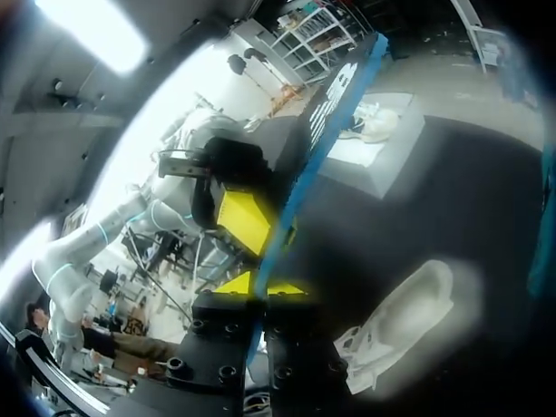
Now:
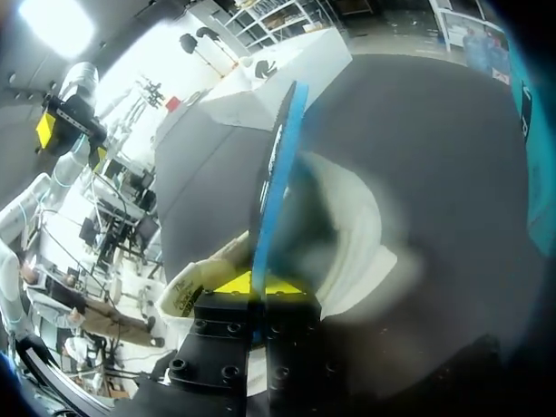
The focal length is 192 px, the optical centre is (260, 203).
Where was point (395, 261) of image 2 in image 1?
[450, 305]
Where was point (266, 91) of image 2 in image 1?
[375, 167]
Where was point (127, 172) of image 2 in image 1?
hidden
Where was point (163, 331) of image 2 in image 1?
hidden
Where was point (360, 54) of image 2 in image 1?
[431, 117]
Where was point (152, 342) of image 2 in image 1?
hidden
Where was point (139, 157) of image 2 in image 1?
hidden
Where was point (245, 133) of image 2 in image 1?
[340, 189]
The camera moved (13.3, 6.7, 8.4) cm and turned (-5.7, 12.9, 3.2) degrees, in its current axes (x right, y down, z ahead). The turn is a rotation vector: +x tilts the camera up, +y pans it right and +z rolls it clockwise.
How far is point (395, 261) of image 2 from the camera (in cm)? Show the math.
Same point in image 1: (450, 305)
Lens distortion: too large to triangulate
Depth ≈ 13.3 cm
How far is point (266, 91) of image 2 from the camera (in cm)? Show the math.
Same point in image 1: (375, 167)
Lens distortion: too large to triangulate
Depth ≈ 27.2 cm
